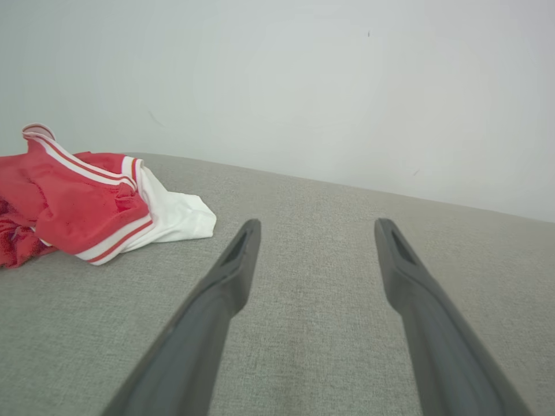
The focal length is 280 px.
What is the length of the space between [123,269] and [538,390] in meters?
0.35

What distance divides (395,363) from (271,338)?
0.314 feet

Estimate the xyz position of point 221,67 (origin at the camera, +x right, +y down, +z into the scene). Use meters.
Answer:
(-0.107, -0.277, 0.570)

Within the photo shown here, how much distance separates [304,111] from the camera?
58.8 cm

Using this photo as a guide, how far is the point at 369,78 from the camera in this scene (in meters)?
0.55

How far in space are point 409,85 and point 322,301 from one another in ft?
1.66

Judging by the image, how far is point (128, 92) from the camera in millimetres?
611

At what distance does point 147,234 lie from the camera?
0.910 feet

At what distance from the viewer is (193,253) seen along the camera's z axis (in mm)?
274

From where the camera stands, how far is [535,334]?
0.717 feet

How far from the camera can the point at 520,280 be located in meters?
0.28

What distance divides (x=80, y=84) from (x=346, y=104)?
0.55m

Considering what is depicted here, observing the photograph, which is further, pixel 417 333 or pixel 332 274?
pixel 332 274

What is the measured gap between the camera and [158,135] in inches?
25.38

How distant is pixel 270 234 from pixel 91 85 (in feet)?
1.81

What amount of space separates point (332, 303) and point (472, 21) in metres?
0.60

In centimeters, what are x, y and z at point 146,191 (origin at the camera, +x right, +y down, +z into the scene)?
(-13.3, -1.7, 30.5)

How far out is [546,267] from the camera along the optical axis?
310mm

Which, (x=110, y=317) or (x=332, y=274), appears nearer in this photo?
(x=110, y=317)

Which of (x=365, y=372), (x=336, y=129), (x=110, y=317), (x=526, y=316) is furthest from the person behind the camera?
(x=336, y=129)

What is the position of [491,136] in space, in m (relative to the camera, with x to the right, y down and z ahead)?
(0.478, -0.164, 0.563)

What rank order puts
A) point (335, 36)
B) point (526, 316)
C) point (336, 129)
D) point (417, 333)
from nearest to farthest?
point (417, 333) < point (526, 316) < point (335, 36) < point (336, 129)

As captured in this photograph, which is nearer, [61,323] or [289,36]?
[61,323]
